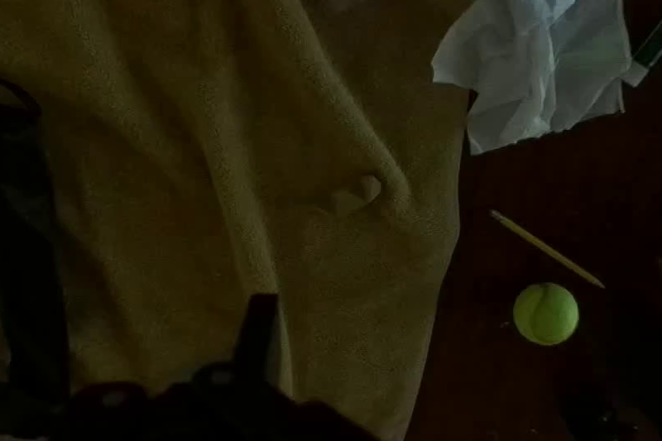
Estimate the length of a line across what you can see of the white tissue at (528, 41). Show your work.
True size ≈ 15.9 cm
Opposite edges: (437, 47), (628, 36)
Size in the image = √((628 − 437)² + (47 − 36)²) = 191 px
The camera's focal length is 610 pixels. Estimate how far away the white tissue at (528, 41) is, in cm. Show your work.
Distance from the camera = focal length × true size ÷ size in the image = 610 × 15.9 ÷ 191 = 50.8 cm
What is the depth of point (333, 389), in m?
0.694
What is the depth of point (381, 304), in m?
0.636
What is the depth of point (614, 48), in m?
0.502
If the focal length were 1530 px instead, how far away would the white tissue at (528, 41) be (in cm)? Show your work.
Distance from the camera = focal length × true size ÷ size in the image = 1530 × 15.9 ÷ 191 = 127.4 cm
